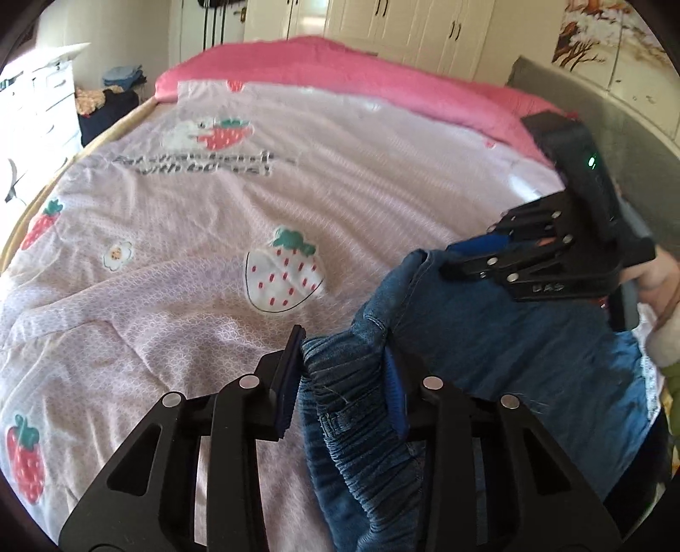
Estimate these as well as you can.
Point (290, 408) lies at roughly 80 millimetres from the camera.
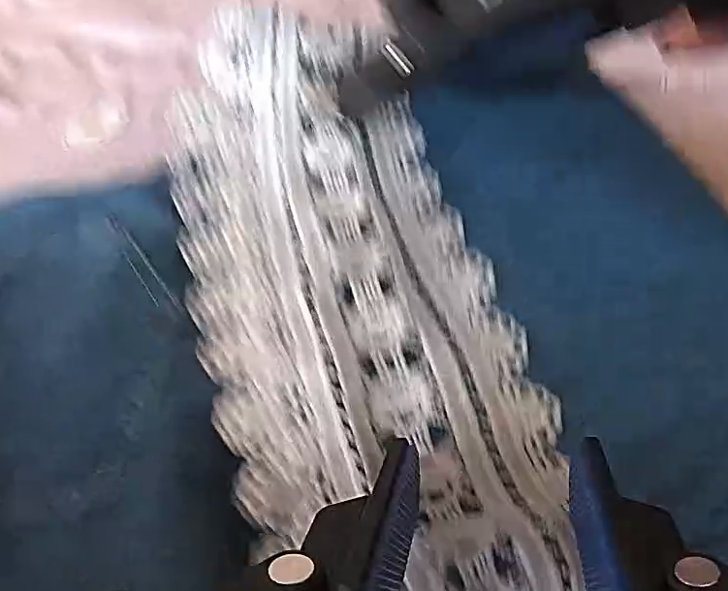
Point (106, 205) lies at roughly 190 millimetres from the camera.
